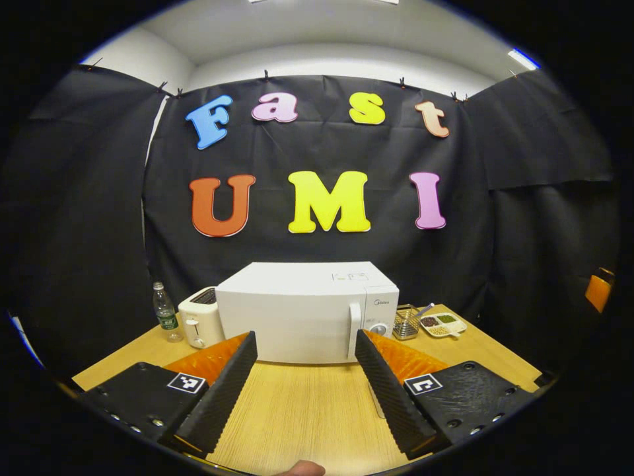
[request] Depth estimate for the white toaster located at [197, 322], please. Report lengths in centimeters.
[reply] Estimated at 41.9 cm.
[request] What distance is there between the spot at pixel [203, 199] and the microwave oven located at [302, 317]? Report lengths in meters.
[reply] Close to 0.692 m.
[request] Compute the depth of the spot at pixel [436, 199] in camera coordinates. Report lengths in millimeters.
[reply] The spot at pixel [436, 199] sits about 808 mm away.
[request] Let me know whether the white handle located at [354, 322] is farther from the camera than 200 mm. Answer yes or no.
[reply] Yes
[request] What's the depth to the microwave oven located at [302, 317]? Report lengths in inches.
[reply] Roughly 15.4 in from the viewpoint.
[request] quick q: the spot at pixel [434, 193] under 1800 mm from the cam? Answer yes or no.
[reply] Yes
